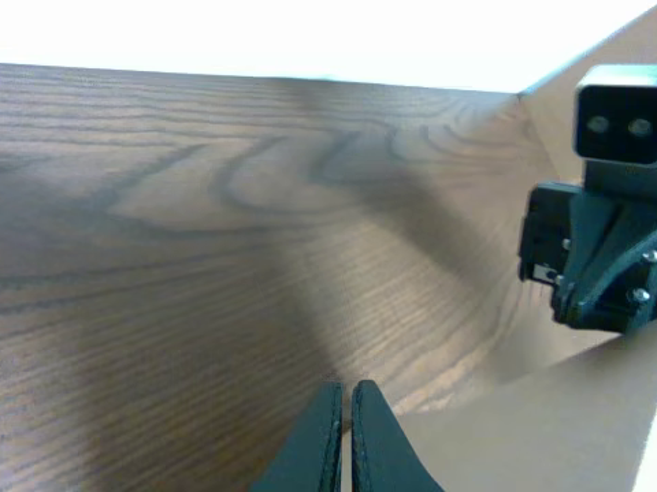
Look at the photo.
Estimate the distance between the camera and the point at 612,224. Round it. 21 centimeters.
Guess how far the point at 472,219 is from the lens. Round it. 59 centimeters.
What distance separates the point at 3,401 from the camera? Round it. 22 centimeters.
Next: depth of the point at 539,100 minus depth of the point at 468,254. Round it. 35 centimeters.
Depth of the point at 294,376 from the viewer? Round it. 32 centimeters.
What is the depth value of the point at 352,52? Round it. 47 centimeters.
